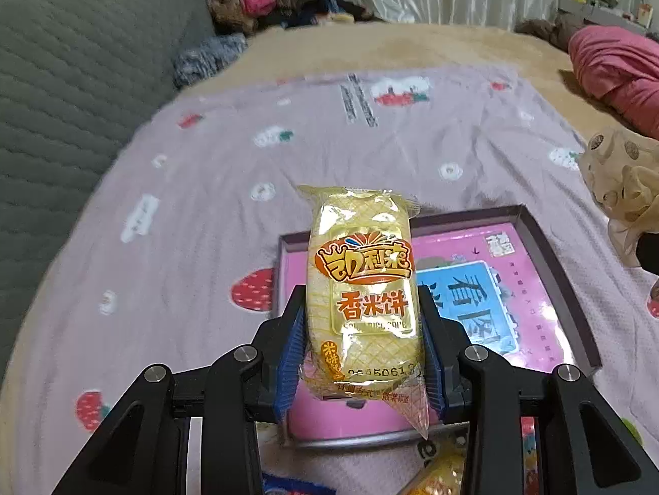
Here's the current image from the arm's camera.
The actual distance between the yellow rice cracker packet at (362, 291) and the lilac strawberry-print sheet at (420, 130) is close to 468 mm.
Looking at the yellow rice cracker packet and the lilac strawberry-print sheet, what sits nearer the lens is the yellow rice cracker packet.
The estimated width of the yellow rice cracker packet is 38 mm.
